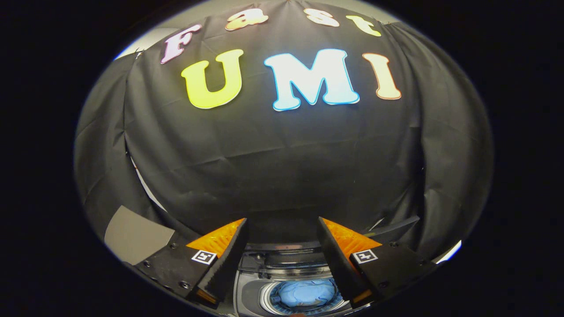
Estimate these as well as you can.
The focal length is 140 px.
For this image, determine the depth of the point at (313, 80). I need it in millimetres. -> It's about 473 millimetres away.
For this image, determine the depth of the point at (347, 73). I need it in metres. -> I'd estimate 0.435 metres.
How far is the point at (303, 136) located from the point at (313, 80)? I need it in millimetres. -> It comes to 279 millimetres.
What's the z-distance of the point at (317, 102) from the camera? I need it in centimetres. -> Looks like 51.8 centimetres.
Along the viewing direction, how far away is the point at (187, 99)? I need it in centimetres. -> The depth is 49.8 centimetres.
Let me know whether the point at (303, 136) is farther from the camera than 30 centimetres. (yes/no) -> yes
